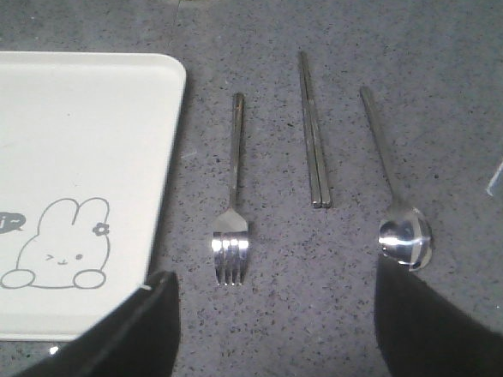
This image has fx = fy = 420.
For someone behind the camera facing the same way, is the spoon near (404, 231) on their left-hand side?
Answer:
no
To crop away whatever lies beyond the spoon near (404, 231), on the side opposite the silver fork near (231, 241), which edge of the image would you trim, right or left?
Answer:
right
